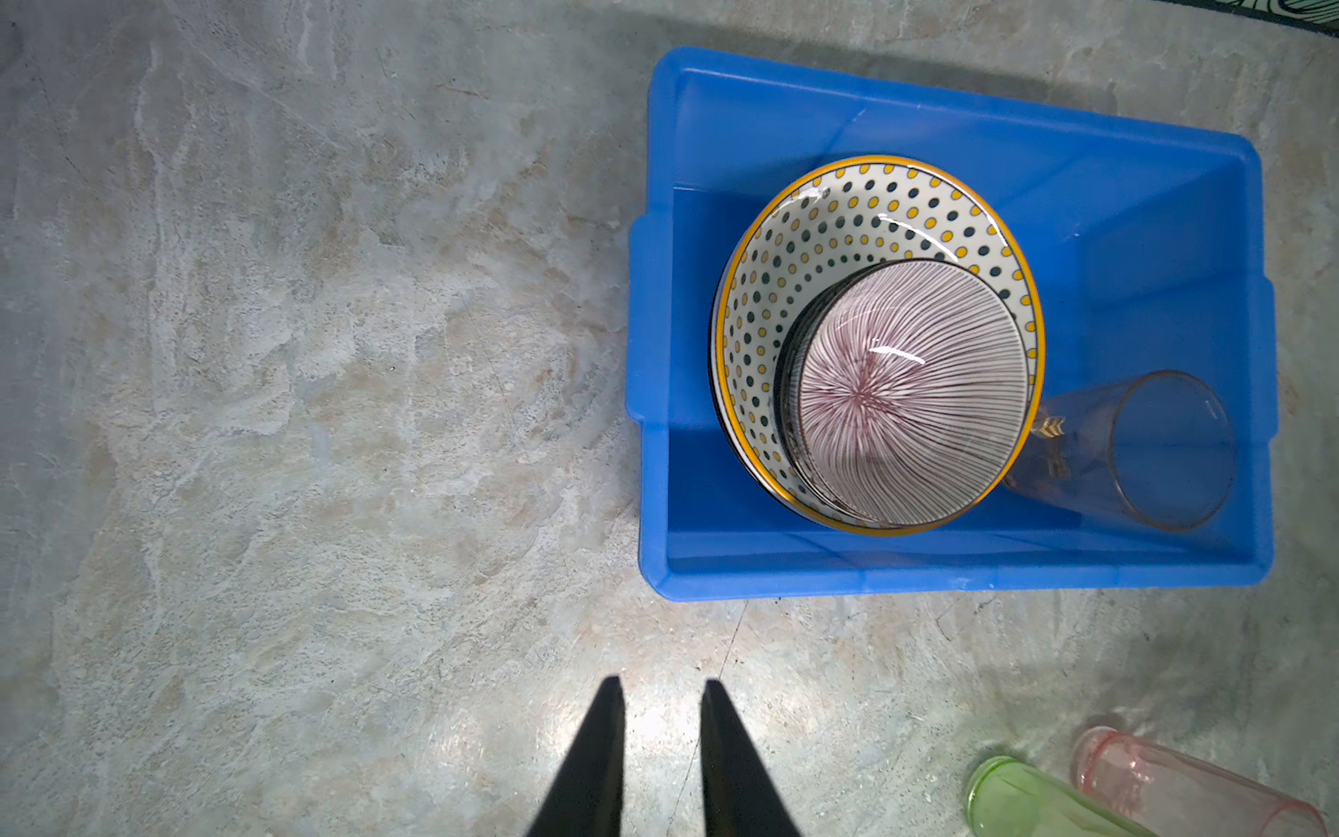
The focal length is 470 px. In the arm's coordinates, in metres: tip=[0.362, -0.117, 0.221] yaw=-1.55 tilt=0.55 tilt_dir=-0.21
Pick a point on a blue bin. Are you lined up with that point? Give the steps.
Blue bin: at (942, 576)
Going straight down, the gripper lands at: (609, 539)
Gap right in the image ≈ 0.160 m
Gap up in the image ≈ -0.006 m
Image right, in the arm's axes = (cos(yaw), sin(yaw)) = (cos(-1.55), sin(-1.55)) = (0.021, -1.000)
Image up, in the arm's axes = (-sin(yaw), cos(yaw)) = (1.000, 0.021)
Move = gap right × image right + gap up × image up = 0.160 × (0.021, -1.000) + (-0.006) × (1.000, 0.021) = (-0.003, -0.160) m
Target = tip + move = (0.362, -0.117) + (-0.003, -0.160) = (0.359, -0.277) m
Length of the move = √((-0.003)² + (-0.160)²) = 0.160 m
Lined up (within 0.02 m)? 0.160 ≥ 0.02, so no
